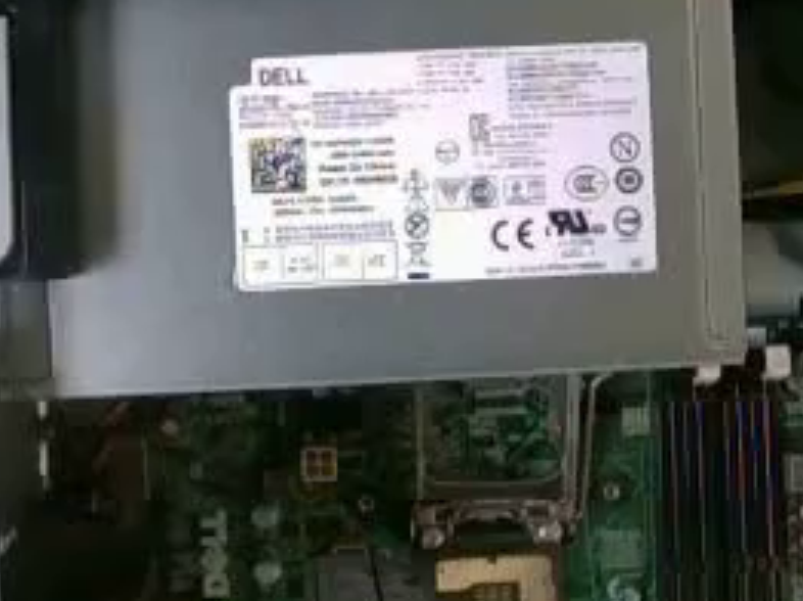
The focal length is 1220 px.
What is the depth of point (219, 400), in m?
0.365
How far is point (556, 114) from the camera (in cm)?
22.4
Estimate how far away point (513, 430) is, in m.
0.366
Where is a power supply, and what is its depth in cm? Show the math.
Pixel: (381, 210)
Edge pixels: (83, 184), (732, 155)
Span in pixels = √((732 - 83)² + (184 - 155)²) = 650 px
Actual span ≈ 12.0 cm
Depth = focal length × actual span / span in pixels = 1220 × 12.0 / 650 = 22.5 cm
